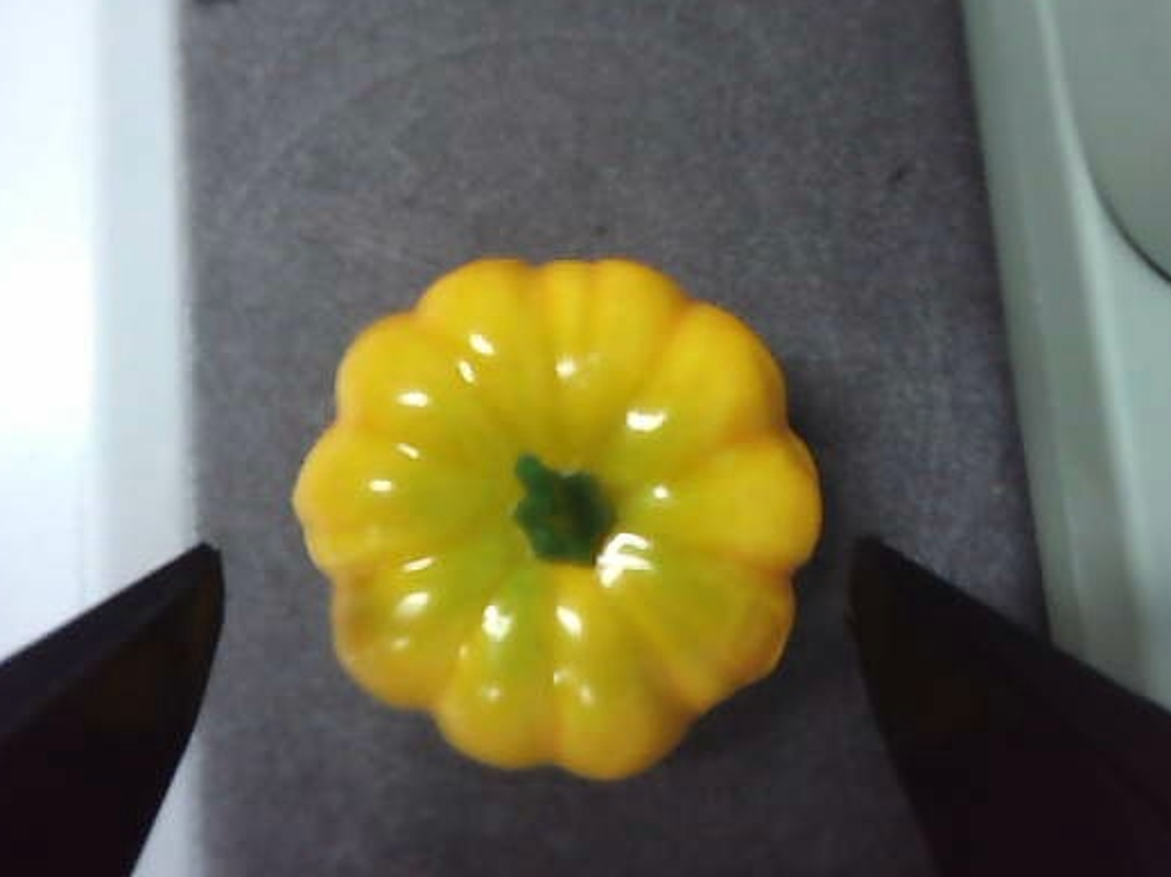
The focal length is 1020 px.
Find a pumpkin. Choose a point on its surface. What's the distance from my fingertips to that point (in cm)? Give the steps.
Where the fingertips would meet: at (544, 576), depth ≈ 12.3 cm
Pumpkin: at (561, 511), depth ≈ 13.2 cm
Ahead = object depth - fingertip depth = 13.2 - 12.3 = 0.9 cm
Right of the fingertips ≈ 0.2 cm
Down from the fingertips ≈ -0.6 cm
Total distance = √(ahead² + right² + down²) = √(0.9² + 0.2² + (-0.6)²) = 1.1 cm
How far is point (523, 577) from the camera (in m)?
0.131
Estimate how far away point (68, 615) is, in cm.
18.8
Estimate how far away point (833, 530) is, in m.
0.191
